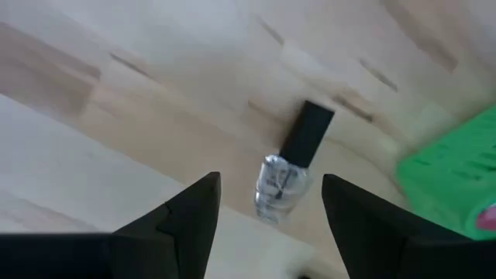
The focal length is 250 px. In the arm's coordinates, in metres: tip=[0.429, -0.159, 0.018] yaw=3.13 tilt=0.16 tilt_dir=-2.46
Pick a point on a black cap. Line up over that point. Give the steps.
Black cap: at (308, 133)
Going straight down, the gripper lands at: (263, 165)
Error right in the picture ≈ 0.022 m
Error up in the picture ≈ 0.018 m
Picture right, in the arm's axes = (cos(yaw), sin(yaw)) = (cos(3.13), sin(3.13)) = (-1.000, 0.012)
Picture up, in the arm's axes = (-sin(yaw), cos(yaw)) = (-0.012, -1.000)
Move = error right * picture right + error up * picture up = 0.022 * (-1.000, 0.012) + 0.018 * (-0.012, -1.000) = (-0.022, -0.018) m
Target = tip + move = (0.429, -0.159) + (-0.022, -0.018) = (0.407, -0.177) m
Distance to move = sqrt((-0.022)^2 + (-0.018)^2) = 0.028 m
Lined up before moving (within 0.02 m)? 0.028 >= 0.02, so no
